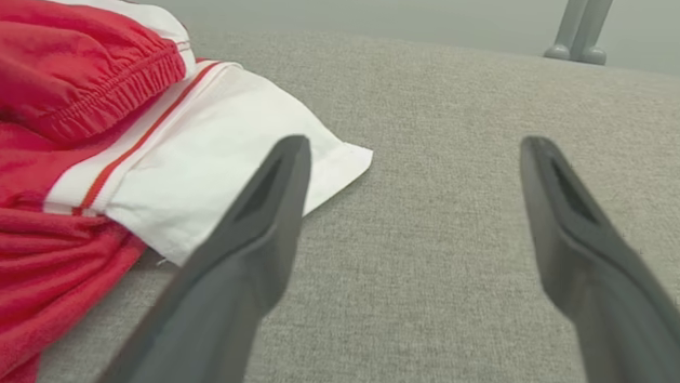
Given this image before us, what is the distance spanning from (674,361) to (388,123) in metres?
0.248

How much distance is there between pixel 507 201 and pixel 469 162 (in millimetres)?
32

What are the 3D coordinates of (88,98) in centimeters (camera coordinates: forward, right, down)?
(20.9, -9.6, -3.6)

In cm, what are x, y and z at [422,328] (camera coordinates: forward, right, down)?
(21.1, 3.2, 5.3)

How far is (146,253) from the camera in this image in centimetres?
23.0

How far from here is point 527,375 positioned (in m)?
0.198

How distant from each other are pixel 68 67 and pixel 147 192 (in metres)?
0.055

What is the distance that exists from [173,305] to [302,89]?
0.862ft

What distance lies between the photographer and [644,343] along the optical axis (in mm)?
67

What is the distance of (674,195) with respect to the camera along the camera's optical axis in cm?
27.4

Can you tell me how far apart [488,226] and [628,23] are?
1.633 feet

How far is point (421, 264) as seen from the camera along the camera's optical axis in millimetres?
232

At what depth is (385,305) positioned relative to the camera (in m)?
0.217

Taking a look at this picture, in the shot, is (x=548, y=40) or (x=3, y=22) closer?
(x=3, y=22)

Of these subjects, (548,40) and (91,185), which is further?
(548,40)

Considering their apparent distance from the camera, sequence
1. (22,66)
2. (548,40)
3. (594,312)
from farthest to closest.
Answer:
(548,40) → (22,66) → (594,312)

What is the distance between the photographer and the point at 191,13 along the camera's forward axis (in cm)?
66.0

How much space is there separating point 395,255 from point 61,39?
0.158m

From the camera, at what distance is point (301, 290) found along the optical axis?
22.0cm

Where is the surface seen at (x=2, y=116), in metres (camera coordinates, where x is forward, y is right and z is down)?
(0.204, -0.124, -0.028)

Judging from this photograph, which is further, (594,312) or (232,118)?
(232,118)

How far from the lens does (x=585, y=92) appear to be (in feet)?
1.133

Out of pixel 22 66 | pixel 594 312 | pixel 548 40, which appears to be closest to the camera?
pixel 594 312
